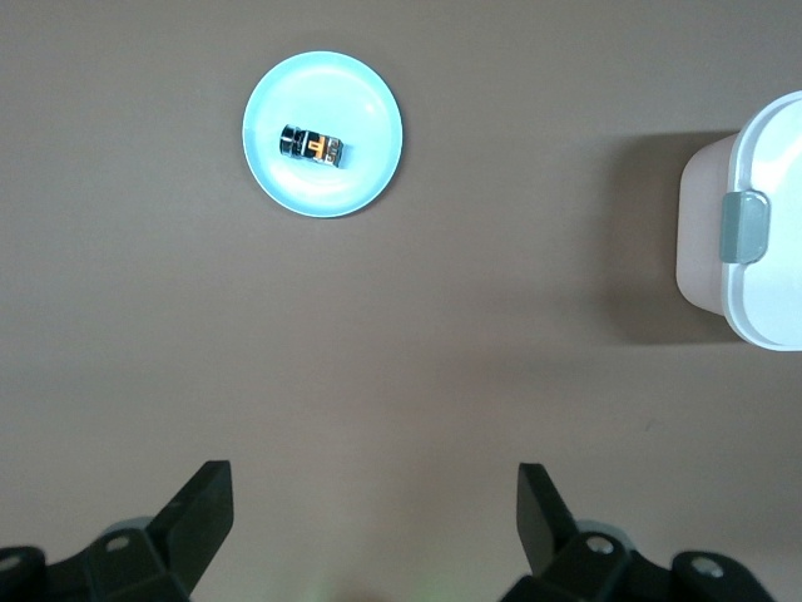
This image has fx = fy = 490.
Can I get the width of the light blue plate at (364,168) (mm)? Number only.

187

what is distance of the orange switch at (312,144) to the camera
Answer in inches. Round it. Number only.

21

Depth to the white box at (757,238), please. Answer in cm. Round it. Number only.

44

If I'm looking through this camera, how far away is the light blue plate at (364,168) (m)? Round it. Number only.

0.58

